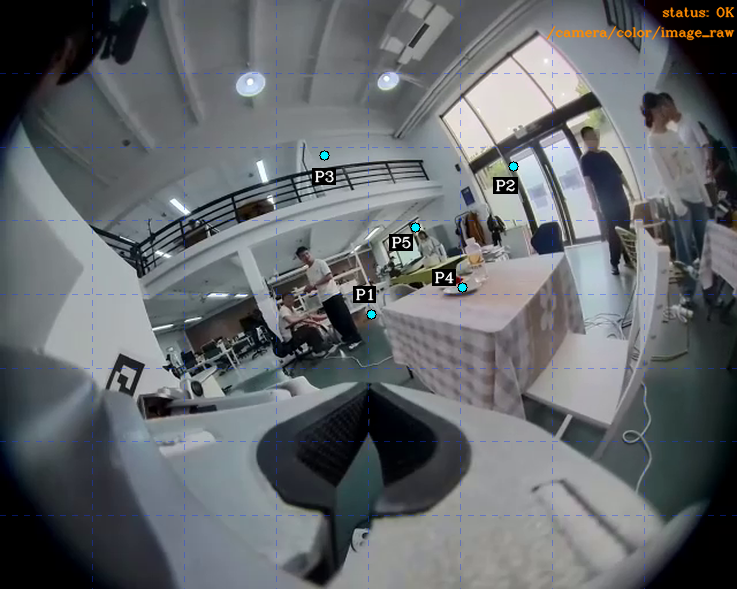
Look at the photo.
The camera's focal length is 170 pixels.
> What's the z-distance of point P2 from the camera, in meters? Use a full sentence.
The camera sees point P2 at a depth of 2.69 metres.
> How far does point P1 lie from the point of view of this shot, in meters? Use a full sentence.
Along the camera's viewing axis, point P1 is 3.65 metres out.
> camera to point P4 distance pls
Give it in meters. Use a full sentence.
Judging by eye, point P4 is 0.71 metres from the camera.
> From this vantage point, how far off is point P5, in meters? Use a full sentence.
The estimated depth of point P5 from the camera is 5.71 metres.
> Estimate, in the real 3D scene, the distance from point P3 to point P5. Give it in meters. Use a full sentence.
Going straight from point P3 to point P5 covers 3.60 metres.
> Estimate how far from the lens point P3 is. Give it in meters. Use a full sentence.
Along the camera's viewing axis, point P3 is 3.53 metres out.
